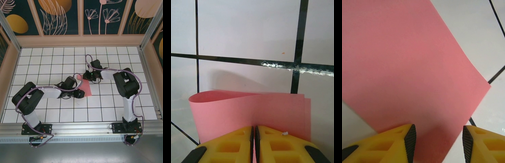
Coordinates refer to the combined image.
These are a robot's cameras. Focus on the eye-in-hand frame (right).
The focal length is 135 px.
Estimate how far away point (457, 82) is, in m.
0.119
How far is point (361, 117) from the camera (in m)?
0.081
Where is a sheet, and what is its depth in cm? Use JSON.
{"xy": [397, 68], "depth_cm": 9.4}
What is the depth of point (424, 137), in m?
0.100
